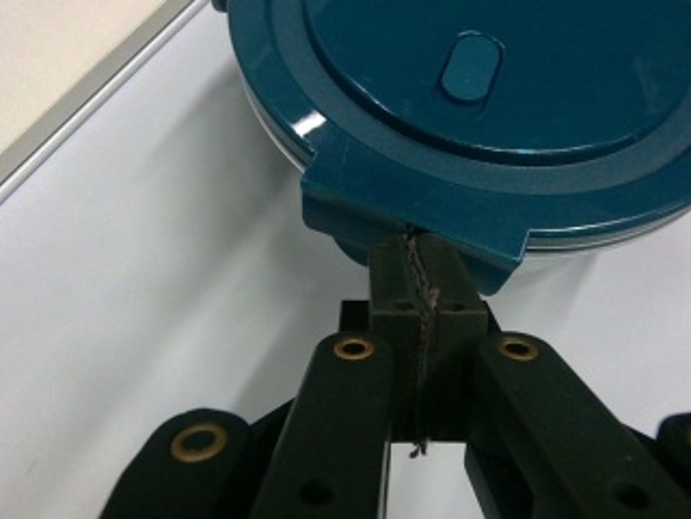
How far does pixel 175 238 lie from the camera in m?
0.171

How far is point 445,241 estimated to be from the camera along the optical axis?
0.090 metres

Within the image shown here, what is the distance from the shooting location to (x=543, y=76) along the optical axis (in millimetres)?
101

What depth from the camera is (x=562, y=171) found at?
9.4 centimetres

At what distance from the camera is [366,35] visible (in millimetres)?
106

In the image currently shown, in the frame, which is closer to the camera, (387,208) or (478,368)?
(478,368)

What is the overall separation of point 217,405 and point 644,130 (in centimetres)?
13.7

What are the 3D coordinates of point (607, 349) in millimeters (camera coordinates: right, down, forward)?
(89, 30, 154)

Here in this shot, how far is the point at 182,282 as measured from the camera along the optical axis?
16.5 centimetres

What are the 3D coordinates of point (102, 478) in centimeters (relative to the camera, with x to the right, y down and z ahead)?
(-7.1, 6.4, 13.9)

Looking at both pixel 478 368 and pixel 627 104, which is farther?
pixel 627 104

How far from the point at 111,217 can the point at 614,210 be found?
0.535ft

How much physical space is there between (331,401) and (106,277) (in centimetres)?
13.2

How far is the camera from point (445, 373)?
7.7 centimetres

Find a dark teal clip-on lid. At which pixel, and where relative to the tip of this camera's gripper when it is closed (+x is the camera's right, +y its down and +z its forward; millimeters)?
(510, 107), offset (21, -40, -15)

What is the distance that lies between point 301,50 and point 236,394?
102mm

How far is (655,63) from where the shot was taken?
0.105m
